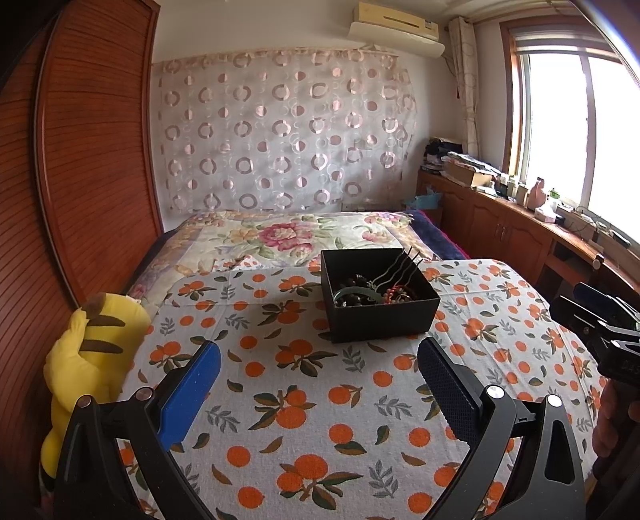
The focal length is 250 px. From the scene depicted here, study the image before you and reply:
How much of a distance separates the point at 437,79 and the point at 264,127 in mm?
1732

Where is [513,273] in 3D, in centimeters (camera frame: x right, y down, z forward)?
(42.5, 0.3, 41.6)

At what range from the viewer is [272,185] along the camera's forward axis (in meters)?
2.02

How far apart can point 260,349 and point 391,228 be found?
1.20 metres

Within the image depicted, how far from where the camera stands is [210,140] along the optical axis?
1.71 metres

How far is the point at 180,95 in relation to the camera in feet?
4.68

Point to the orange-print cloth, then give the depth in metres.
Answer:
[280,400], 0.216 metres

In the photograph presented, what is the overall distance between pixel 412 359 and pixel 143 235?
1.22 metres

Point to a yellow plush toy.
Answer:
[86,360]

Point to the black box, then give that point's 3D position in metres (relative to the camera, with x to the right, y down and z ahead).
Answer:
[380,296], at (0.080, 0.032, 0.316)

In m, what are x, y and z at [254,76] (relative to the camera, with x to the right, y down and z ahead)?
(-0.534, -1.599, 1.486)

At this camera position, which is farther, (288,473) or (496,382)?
(496,382)

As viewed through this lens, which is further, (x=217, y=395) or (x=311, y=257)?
(x=311, y=257)

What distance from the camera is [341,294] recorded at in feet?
1.06

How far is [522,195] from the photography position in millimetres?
1232

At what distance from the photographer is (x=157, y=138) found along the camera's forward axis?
1569 millimetres

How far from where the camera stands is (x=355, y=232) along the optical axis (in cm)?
124.2

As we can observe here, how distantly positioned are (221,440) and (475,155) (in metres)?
2.44

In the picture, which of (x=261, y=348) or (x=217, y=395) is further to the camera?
(x=261, y=348)

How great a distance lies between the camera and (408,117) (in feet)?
5.96
